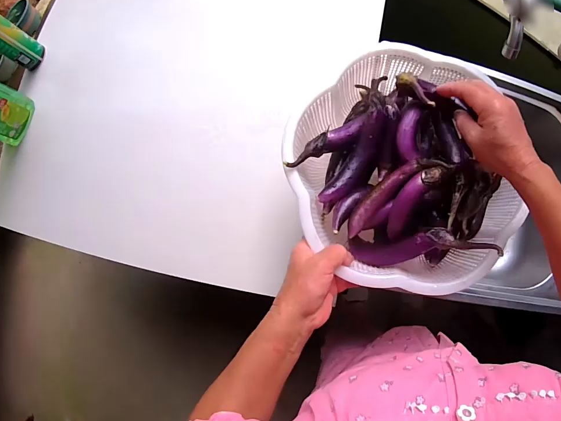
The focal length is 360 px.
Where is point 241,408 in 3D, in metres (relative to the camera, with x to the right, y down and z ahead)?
(-0.046, 0.194, 0.316)

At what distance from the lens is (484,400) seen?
0.20 metres

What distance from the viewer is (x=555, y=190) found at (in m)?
0.26

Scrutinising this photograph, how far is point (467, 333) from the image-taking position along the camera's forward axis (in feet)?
3.13

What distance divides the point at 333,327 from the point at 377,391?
0.74m

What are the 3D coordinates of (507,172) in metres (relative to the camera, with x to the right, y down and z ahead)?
(0.209, -0.038, 0.284)

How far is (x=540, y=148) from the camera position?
53.9 centimetres

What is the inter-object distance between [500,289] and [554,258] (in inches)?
12.13

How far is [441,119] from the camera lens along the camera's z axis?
37.8 centimetres

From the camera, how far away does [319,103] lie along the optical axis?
404 millimetres

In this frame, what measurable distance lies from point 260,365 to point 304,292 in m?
0.09

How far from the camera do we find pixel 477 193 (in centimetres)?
33.8

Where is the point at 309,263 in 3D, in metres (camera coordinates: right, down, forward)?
(0.028, 0.051, 0.347)

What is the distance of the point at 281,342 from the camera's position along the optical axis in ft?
1.09

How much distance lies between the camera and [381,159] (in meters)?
0.41
